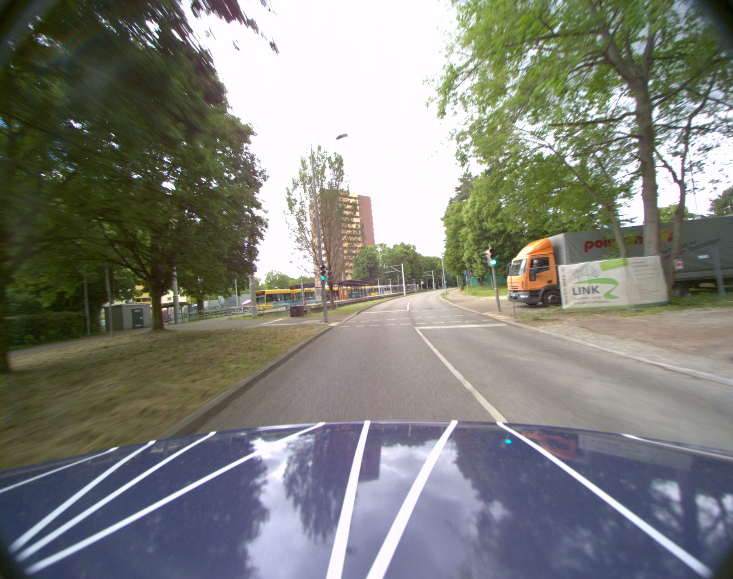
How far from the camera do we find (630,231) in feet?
33.0

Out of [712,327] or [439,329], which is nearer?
[712,327]

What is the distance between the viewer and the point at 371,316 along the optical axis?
16.5m

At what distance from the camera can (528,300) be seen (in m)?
10.2

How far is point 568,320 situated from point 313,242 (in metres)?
16.6

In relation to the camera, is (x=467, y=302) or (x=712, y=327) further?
(x=467, y=302)

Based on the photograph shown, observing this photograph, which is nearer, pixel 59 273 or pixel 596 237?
pixel 59 273

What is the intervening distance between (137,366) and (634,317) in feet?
45.7

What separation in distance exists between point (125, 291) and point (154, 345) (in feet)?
37.8

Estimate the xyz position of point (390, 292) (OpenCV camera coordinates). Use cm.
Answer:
(585, 6, 6832)

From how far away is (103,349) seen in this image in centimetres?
887

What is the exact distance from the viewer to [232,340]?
9.11m

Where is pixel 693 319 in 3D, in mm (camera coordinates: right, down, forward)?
(8714, 725, 6888)

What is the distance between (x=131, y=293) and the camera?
17131 mm

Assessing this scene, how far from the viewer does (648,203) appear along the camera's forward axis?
30.4 feet

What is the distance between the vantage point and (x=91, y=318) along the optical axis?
15.4 m

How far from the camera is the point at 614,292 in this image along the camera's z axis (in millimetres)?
8932

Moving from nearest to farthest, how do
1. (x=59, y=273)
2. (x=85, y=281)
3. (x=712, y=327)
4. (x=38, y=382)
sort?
(x=38, y=382) → (x=712, y=327) → (x=59, y=273) → (x=85, y=281)

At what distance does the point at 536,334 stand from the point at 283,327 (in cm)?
1135

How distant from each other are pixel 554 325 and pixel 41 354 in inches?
755

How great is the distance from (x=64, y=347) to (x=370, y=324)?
13587mm

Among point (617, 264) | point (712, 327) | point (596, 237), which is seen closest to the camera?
point (712, 327)

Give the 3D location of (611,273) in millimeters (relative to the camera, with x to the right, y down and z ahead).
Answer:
(8485, -662, 8964)
